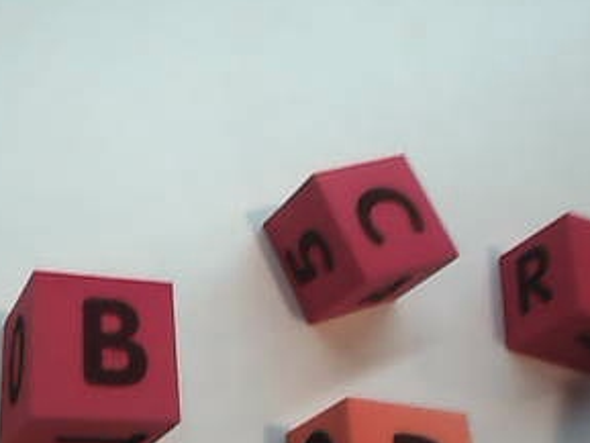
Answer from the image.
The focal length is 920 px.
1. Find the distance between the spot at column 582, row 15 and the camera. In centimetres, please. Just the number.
61.4
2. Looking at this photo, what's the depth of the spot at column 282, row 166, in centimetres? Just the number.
44.5
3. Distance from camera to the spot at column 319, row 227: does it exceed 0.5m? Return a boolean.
False
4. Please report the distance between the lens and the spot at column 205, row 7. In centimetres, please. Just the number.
47.1
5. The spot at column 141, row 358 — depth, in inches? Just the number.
12.2
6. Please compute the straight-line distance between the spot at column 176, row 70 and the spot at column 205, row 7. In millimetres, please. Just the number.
49
